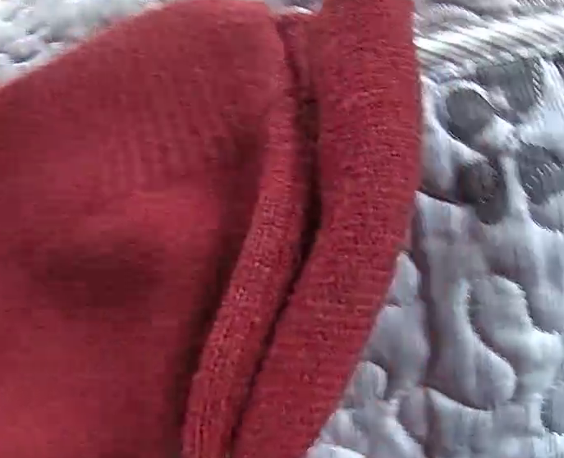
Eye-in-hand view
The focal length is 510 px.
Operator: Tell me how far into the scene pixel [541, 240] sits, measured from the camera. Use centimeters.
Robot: 15.5 cm.
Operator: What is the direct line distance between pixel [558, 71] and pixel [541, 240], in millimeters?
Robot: 62 mm.
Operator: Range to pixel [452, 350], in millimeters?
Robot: 161 mm.
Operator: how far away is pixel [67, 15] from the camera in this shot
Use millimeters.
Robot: 220 mm.
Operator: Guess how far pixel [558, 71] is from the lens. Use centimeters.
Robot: 15.6 cm.
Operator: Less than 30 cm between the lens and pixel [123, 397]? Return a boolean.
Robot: True
